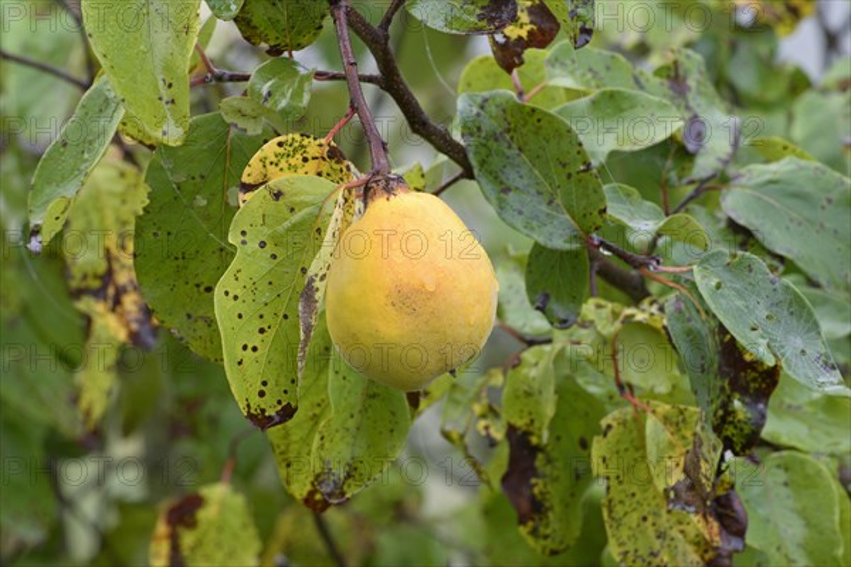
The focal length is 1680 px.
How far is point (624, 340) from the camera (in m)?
0.80
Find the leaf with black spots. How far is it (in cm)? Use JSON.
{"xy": [268, 295], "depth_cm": 65.6}
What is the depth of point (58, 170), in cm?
72.6
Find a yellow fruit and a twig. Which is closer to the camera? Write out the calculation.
Yellow fruit: at (409, 291), depth ≈ 62.4 cm
Twig: at (404, 92), depth ≈ 73.1 cm
Compare the depths: 62.4 < 73.1
Closer to the camera: yellow fruit
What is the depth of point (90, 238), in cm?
94.0
